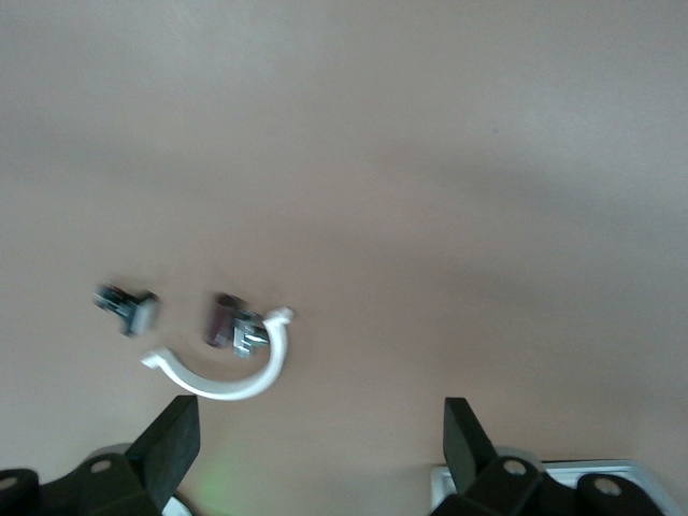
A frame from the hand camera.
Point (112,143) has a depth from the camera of 438 mm.
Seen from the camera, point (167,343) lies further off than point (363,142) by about 101 mm.
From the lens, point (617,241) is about 464 mm away.
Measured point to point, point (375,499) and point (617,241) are 493 mm apart.
